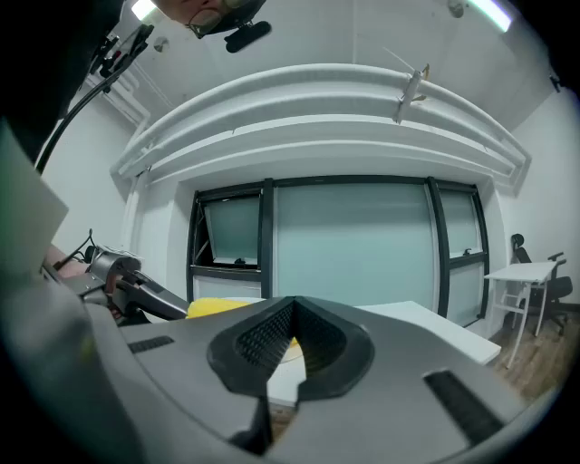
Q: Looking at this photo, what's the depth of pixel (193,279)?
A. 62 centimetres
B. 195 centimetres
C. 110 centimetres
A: C. 110 centimetres
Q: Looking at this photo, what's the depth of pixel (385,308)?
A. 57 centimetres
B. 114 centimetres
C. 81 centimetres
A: A. 57 centimetres
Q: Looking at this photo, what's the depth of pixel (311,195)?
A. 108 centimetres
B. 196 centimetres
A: A. 108 centimetres
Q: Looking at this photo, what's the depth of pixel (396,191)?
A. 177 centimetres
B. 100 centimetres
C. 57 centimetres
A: B. 100 centimetres
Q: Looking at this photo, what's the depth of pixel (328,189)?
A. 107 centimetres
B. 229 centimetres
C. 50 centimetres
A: A. 107 centimetres
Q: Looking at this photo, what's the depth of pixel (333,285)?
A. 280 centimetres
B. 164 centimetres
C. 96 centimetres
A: C. 96 centimetres
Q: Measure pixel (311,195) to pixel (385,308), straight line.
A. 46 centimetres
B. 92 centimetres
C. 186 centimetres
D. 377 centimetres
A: B. 92 centimetres
